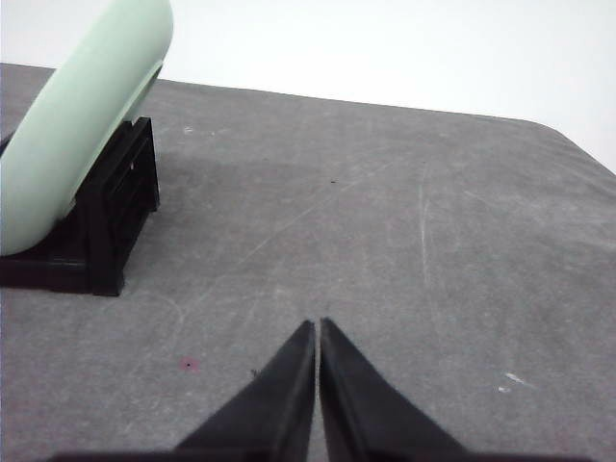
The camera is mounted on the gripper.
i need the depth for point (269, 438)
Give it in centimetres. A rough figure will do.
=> 7 cm
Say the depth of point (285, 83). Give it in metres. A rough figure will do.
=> 0.68 m
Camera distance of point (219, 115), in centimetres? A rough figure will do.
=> 57 cm
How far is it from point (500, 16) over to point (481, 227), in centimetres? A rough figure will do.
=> 39 cm
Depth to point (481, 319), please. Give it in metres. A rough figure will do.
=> 0.31 m
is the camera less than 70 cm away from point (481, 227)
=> yes
